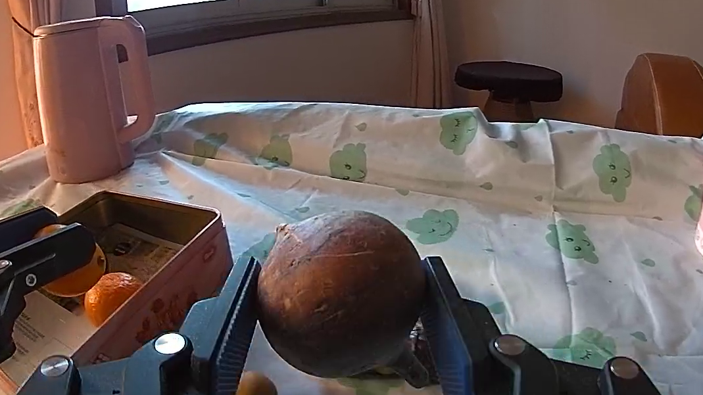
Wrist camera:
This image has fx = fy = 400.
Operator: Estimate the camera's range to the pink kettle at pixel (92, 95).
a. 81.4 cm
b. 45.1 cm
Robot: b
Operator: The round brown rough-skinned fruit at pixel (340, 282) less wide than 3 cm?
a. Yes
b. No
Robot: b
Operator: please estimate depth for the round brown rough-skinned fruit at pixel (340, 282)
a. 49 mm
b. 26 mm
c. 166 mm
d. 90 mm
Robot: d
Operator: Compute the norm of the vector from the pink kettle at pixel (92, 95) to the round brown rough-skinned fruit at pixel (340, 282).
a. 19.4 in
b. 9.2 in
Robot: a
